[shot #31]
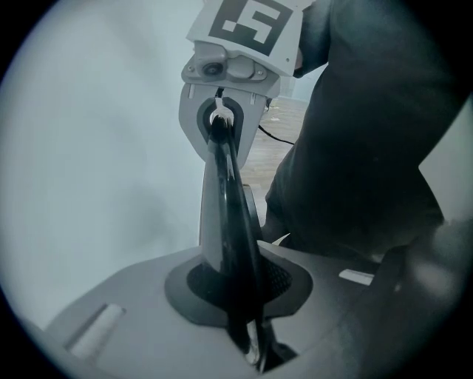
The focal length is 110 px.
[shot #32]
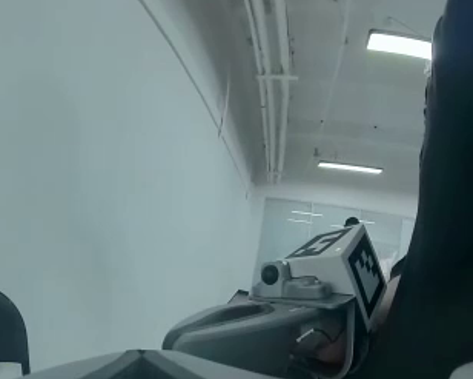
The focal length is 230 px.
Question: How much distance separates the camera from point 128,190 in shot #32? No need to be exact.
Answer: 0.8m

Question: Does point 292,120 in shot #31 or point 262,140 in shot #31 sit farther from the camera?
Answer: point 292,120 in shot #31

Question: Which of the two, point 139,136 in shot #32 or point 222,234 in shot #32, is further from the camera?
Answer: point 222,234 in shot #32

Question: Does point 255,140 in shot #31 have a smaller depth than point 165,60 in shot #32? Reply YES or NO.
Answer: NO

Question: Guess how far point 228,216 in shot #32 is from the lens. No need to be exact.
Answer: 2.8m

